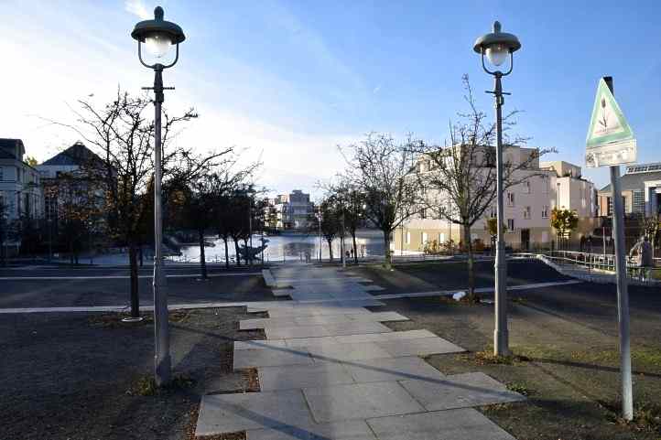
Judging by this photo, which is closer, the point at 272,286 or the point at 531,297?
the point at 531,297

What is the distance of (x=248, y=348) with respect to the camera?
8.76m

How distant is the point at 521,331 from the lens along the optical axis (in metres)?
10.2

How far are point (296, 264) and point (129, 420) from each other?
2940 centimetres

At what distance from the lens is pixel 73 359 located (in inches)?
325

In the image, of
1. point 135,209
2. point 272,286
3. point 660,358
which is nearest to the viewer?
point 660,358

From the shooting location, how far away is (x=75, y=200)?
1226cm

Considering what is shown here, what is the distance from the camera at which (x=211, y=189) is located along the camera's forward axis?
75.5ft

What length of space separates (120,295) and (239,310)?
594 centimetres

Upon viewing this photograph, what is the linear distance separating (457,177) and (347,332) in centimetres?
613

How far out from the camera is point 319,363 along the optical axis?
7.78 meters

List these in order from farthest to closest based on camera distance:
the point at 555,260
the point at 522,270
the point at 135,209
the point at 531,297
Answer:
the point at 555,260 > the point at 522,270 > the point at 531,297 > the point at 135,209

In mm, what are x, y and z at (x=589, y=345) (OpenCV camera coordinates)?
(4641, 2251, 8930)

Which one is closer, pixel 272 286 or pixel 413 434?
pixel 413 434

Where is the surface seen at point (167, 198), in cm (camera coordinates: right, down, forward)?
(-397, -51, 1208)

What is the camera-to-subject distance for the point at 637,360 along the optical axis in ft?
25.4

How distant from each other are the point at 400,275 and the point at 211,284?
7991 mm

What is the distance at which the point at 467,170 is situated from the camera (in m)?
14.1

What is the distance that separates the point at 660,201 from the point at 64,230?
219ft

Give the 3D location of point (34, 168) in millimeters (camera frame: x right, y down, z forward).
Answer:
(-42031, -7276, 70625)

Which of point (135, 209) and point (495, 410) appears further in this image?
point (135, 209)

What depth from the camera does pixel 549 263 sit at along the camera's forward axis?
27.0 m

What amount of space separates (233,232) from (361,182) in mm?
11883
